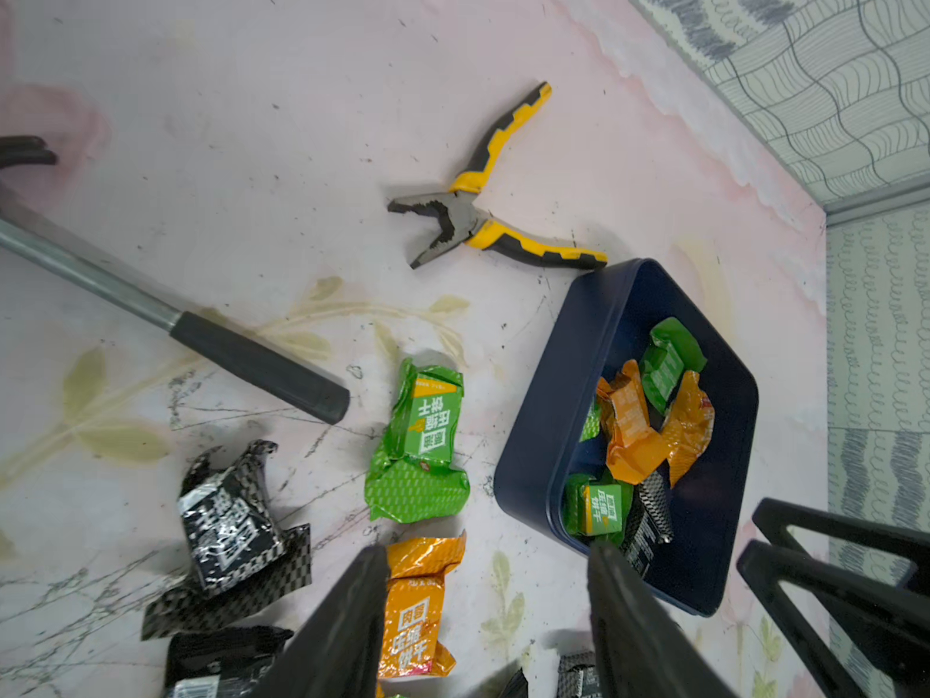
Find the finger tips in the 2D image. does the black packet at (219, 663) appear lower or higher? Lower.
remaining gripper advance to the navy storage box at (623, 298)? 0.176m.
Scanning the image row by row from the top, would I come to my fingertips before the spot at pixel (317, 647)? Yes.
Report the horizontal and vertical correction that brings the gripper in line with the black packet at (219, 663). 0.111m to the left, 0.096m down.
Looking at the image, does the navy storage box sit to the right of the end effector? Yes.
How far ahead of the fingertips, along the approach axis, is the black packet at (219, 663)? 0.028m.
